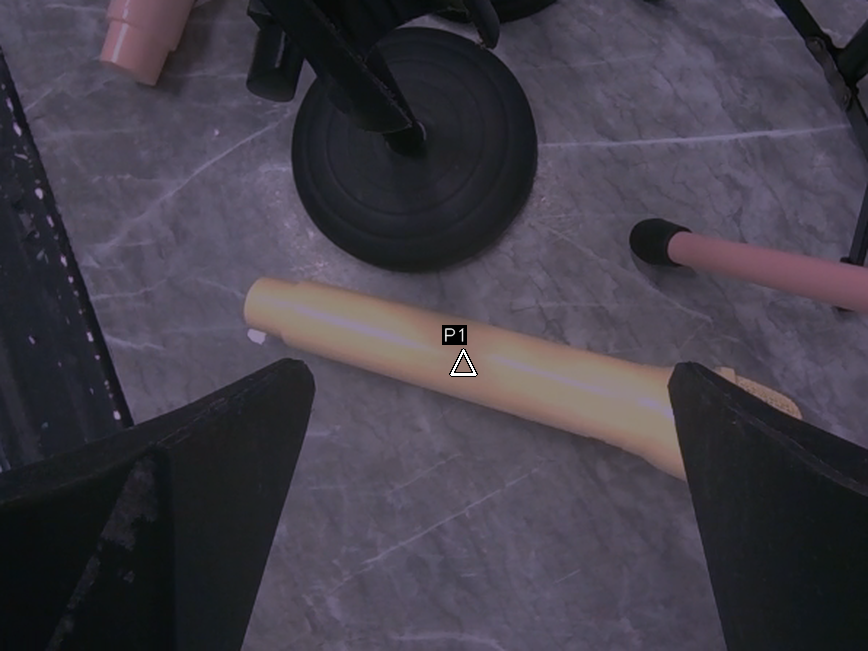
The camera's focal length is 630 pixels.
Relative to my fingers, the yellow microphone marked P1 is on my left.
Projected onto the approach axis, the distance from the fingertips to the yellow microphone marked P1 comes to 6.5 centimetres.
